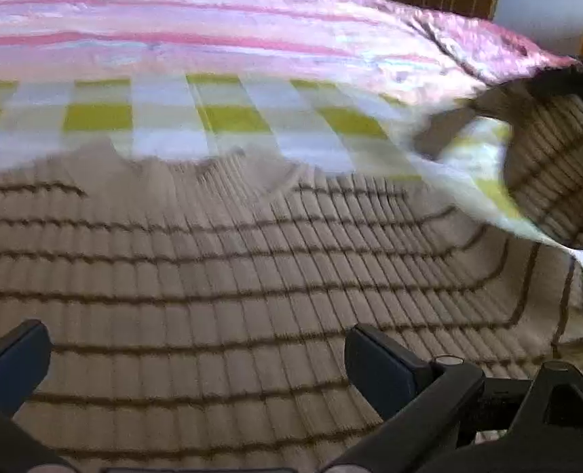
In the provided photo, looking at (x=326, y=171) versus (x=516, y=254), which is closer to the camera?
(x=516, y=254)

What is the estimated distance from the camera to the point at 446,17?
3.942ft

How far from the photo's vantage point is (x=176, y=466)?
17.1 centimetres

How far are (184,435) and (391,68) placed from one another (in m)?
0.617

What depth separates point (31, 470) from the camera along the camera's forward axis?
5.7 cm

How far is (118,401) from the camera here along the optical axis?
18.6 centimetres

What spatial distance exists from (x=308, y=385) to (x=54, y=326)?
0.375 ft

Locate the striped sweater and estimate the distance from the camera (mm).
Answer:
(167, 276), 243 mm

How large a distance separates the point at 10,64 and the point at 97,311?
0.409 meters

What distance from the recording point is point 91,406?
0.592 ft

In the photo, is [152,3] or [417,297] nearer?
[417,297]

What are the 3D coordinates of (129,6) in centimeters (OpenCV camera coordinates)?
(-24.9, -37.1, 72.3)

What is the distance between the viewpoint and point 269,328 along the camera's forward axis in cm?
23.4

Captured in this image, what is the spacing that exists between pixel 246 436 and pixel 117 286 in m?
0.096

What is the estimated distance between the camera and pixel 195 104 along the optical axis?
17.02 inches

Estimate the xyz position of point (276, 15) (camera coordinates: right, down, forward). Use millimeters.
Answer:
(-15, -371, 802)

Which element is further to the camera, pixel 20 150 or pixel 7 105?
pixel 7 105

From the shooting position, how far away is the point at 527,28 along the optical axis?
7.123 ft
